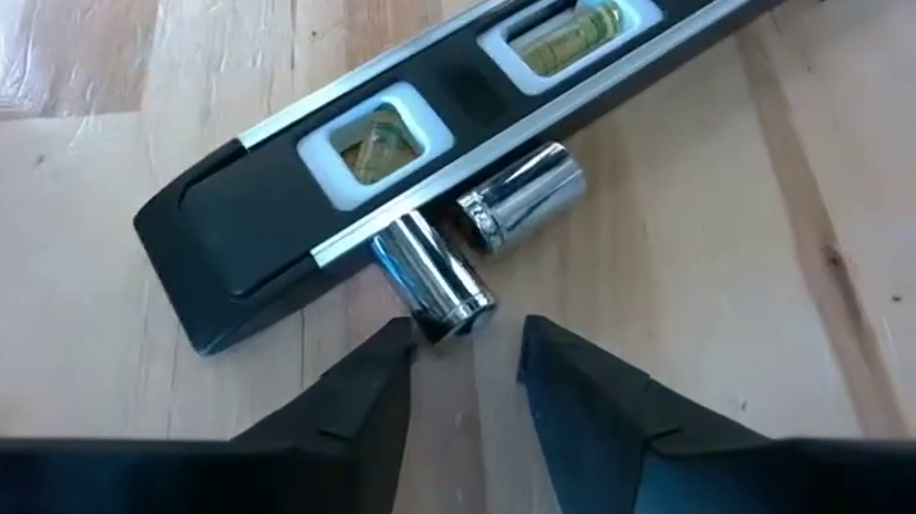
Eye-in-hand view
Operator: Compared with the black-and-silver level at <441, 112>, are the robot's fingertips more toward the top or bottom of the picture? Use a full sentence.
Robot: The robot's fingertips are closer to the bottom edge than the black-and-silver level at <441, 112>.
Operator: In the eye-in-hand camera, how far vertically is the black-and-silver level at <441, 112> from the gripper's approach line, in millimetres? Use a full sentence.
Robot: The TCP, moving up or down in the tool frame to center on the black-and-silver level at <441, 112>, needs to go 47 mm up.
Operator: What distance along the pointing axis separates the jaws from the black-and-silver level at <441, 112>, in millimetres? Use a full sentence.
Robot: The black-and-silver level at <441, 112> lies ahead of the gripper tips, along the gripper axis, by 23 mm.
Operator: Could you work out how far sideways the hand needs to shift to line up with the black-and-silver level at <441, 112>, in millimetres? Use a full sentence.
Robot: The side-to-side move that centers the gripper on the black-and-silver level at <441, 112> is 7 mm left.
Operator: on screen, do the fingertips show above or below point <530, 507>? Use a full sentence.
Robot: In the photo, the fingertips are above point <530, 507>.
